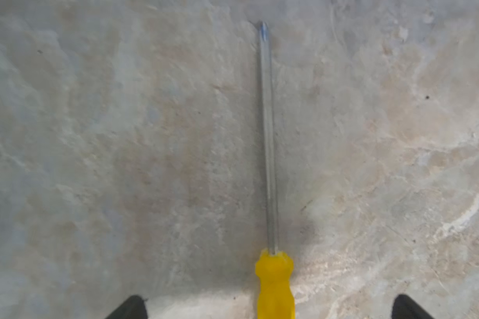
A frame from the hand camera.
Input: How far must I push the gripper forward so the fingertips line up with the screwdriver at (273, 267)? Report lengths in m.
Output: 0.022 m
